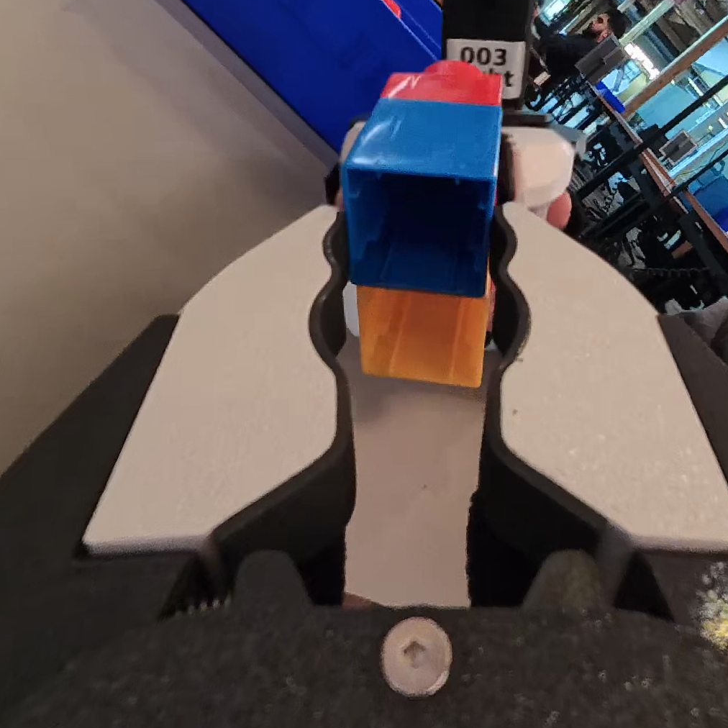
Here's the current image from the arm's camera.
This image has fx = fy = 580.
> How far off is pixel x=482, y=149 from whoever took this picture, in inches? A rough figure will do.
~5 in
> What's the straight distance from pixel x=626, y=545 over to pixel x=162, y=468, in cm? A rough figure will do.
~5 cm
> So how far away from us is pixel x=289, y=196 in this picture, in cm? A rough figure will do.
~34 cm
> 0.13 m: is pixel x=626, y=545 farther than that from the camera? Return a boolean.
false
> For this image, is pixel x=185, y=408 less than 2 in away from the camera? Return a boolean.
false
